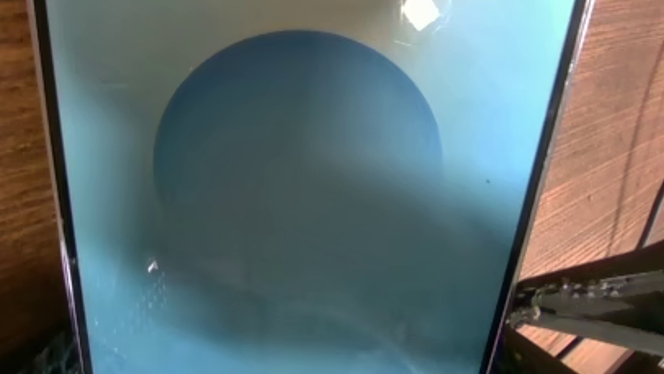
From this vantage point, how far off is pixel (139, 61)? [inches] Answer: 2.5 in
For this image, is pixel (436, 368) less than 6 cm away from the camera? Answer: No
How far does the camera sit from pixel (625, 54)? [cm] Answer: 21.3 cm
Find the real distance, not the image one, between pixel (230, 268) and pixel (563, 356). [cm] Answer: 30.1 cm
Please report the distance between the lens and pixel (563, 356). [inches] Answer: 12.8 in
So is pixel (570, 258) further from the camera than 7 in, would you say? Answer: Yes
